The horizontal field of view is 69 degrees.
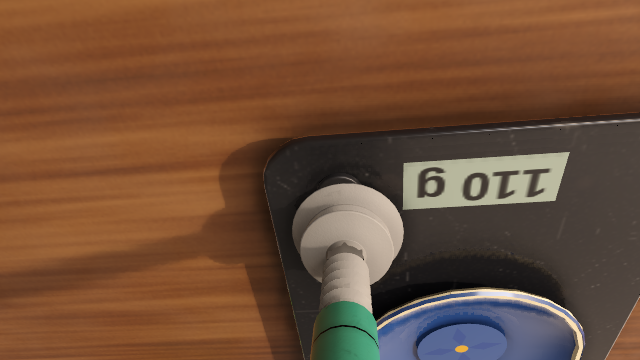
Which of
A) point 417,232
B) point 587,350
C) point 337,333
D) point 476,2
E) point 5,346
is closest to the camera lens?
point 337,333

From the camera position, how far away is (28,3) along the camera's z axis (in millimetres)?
157

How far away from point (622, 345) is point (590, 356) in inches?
1.65

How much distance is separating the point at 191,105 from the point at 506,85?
0.12 m

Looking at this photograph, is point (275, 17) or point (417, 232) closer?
point (275, 17)

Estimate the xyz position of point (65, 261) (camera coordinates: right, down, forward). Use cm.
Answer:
(-13.3, 4.3, 24.2)

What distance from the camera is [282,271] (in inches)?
9.59

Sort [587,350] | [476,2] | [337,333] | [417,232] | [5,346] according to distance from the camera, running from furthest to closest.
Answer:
[5,346] > [587,350] > [417,232] > [476,2] > [337,333]

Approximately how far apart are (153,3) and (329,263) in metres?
0.11

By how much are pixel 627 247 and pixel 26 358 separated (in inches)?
13.99

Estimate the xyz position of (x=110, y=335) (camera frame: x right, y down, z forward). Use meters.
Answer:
(-0.130, 0.096, 0.286)

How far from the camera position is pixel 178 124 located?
186 millimetres

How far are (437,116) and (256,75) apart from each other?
7.2 centimetres

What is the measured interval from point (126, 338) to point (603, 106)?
0.933 ft

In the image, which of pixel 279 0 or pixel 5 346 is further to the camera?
pixel 5 346

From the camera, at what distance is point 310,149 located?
6.73 inches

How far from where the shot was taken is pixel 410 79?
0.563 feet

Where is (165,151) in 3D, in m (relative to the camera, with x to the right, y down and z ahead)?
(-0.065, -0.012, 0.195)

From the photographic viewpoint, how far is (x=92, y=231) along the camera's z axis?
0.23 meters

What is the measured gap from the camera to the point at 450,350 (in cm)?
24.4

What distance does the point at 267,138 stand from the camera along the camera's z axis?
0.623ft

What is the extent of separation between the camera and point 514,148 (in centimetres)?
16.9

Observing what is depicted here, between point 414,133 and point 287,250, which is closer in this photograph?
point 414,133
